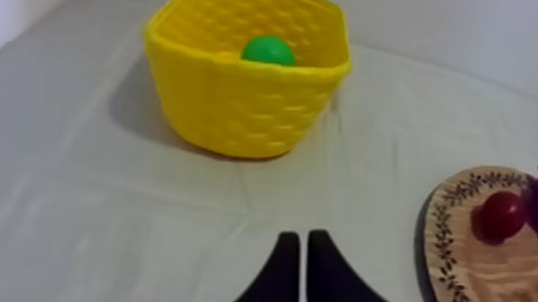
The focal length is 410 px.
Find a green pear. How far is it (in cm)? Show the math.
Pixel: (269, 51)
Opposite edges: (245, 46), (293, 53)
Size in the image = √((293 - 245)² + (53 - 46)²) = 49 px
Real size ≈ 5.7 cm
Distance = focal length × real size / size in the image = 410 × 5.7 / 49 = 47.7 cm
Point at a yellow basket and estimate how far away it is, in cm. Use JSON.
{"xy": [243, 106], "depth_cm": 34.8}
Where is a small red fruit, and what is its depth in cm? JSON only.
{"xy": [501, 215], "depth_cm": 37.9}
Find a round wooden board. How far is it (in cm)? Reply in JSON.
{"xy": [514, 297], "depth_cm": 34.4}
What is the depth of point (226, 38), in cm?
51.7
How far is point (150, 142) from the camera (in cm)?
40.3
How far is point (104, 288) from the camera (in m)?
0.282
